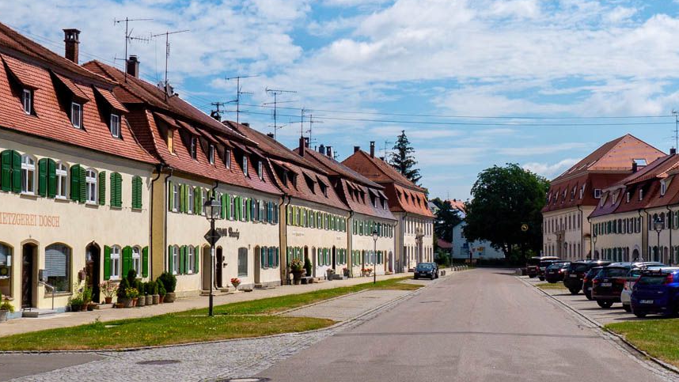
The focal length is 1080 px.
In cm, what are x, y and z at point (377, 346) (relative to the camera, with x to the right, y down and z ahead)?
(80, 314, 2219)

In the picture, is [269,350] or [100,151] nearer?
[269,350]

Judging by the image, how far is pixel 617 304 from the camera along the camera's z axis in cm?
4262

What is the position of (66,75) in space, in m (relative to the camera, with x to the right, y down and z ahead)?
(-9.58, -4.10, 38.99)

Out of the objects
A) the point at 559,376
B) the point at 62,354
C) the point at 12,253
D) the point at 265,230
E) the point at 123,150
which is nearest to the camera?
the point at 559,376

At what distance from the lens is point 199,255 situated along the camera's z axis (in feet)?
168

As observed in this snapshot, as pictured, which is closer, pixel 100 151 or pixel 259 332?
pixel 259 332

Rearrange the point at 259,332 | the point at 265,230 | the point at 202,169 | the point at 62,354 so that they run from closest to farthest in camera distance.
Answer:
the point at 62,354 → the point at 259,332 → the point at 202,169 → the point at 265,230

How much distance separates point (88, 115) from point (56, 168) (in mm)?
4245

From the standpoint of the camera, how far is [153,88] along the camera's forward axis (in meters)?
56.8

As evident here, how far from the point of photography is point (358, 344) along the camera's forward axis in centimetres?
2269

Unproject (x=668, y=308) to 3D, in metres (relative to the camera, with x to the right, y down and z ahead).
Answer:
(10.11, 3.63, 32.87)

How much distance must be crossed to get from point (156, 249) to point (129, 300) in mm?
5733

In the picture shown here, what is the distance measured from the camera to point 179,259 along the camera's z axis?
47.7 m

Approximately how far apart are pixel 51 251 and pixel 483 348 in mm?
18955

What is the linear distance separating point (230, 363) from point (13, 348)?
5.83 m

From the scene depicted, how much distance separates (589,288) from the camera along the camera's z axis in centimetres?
4466

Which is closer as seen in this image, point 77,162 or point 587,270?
point 77,162

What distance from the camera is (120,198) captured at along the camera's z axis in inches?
1636

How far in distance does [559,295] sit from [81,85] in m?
25.4

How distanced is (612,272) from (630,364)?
22646mm

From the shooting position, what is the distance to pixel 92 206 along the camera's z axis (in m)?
38.7

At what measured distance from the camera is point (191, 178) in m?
48.7
